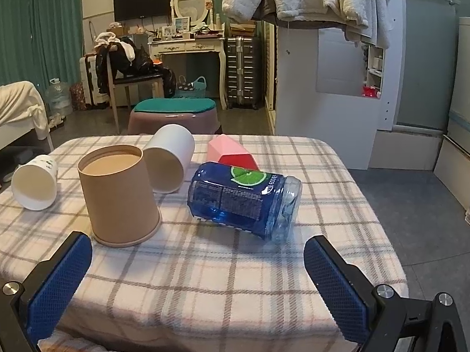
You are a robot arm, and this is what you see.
With respect to the white cup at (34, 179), the blue bottle is positioned to the right in the frame.
from the camera's view, the lime label is, relative to the white cup, on the right.
